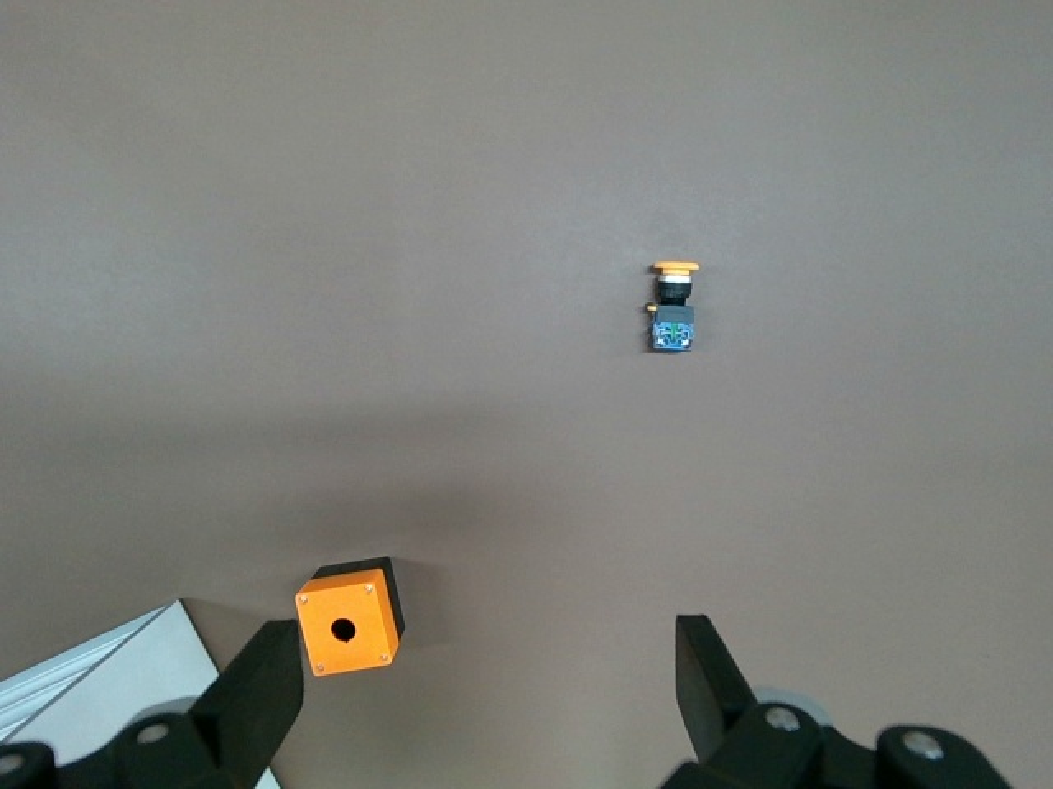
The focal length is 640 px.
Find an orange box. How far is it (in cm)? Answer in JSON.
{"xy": [349, 617], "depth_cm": 54.8}
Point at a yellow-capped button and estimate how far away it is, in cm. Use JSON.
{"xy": [673, 304], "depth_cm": 55.1}
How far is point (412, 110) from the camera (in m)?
0.553
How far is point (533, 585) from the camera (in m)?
0.607
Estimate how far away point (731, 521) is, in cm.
59.7
